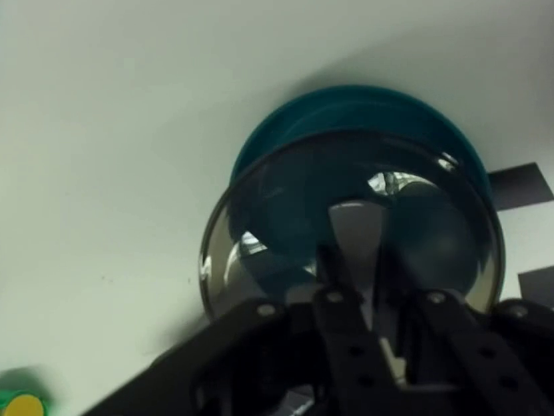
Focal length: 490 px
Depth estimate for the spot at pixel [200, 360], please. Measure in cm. Approximately 10.1 cm.
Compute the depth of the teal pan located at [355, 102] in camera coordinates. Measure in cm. Approximately 20.9 cm.
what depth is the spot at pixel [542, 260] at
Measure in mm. Approximately 215 mm.
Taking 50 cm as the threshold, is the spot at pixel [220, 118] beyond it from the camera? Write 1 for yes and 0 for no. 0
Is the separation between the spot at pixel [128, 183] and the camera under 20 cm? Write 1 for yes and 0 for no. 0
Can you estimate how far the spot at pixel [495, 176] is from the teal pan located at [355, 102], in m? Approximately 0.067 m.
